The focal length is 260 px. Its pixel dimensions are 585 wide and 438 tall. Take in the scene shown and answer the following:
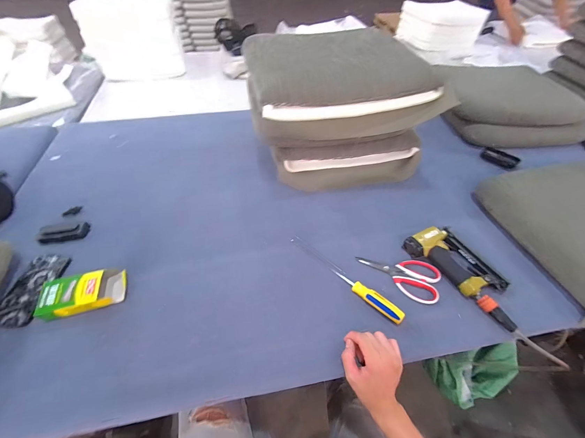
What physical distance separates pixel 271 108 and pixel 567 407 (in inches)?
63.38

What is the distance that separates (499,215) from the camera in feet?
2.24

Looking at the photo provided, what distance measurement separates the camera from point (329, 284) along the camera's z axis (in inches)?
23.03

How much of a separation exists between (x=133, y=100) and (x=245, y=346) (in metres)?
1.42

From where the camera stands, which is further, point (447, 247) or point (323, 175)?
point (323, 175)

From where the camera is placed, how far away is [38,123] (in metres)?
1.28

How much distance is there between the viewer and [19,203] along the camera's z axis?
0.73 meters

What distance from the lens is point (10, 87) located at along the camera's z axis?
137.3cm

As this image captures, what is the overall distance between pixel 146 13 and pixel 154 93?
650 millimetres

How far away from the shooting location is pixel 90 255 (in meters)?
0.62

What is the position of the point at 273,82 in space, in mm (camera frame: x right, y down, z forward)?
(-40, -290, 561)

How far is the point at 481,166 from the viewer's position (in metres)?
0.83

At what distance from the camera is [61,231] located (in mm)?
648

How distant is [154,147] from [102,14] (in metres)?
1.19

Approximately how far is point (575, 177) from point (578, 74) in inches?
31.02

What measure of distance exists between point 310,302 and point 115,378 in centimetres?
38.0

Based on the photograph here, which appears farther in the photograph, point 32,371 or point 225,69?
point 225,69

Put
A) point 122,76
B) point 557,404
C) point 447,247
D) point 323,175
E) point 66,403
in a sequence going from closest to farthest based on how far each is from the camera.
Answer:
point 66,403 → point 447,247 → point 323,175 → point 557,404 → point 122,76

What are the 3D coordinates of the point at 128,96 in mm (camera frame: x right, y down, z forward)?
(-849, -631, 1366)

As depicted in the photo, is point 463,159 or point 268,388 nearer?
point 268,388

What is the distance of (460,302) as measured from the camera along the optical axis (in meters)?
0.56

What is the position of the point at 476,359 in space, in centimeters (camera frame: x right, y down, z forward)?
(50.3, 38.3, 72.1)

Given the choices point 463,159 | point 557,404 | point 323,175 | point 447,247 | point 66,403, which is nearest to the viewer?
point 66,403
